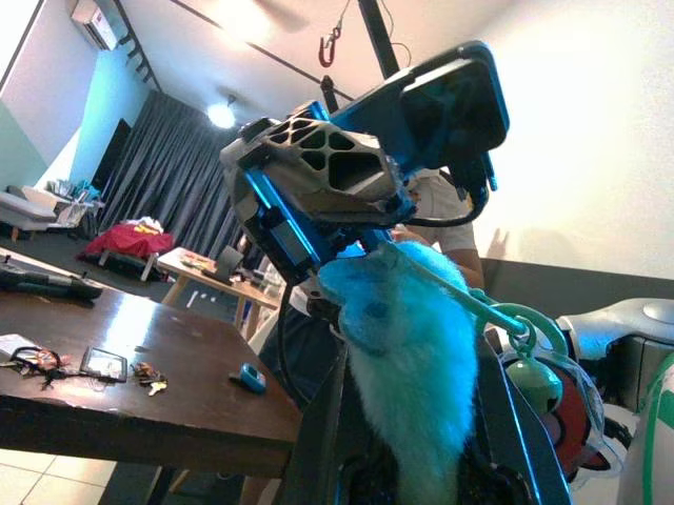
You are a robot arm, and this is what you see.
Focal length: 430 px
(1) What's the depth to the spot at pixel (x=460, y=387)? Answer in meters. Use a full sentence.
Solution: Along the camera's viewing axis, the spot at pixel (x=460, y=387) is 0.069 meters out.
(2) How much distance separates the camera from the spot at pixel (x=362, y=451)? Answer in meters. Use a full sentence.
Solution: In this image, the depth of the spot at pixel (x=362, y=451) is roughly 0.065 meters.
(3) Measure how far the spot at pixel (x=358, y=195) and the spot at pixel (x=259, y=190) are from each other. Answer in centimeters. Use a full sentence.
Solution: Between the spot at pixel (x=358, y=195) and the spot at pixel (x=259, y=190), the distance is 4.8 centimeters.
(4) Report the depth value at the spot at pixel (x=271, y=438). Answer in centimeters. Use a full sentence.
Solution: Along the camera's viewing axis, the spot at pixel (x=271, y=438) is 66.2 centimeters out.
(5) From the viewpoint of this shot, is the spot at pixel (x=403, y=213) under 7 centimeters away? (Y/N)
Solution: N
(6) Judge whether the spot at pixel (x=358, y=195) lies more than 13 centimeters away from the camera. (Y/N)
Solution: N
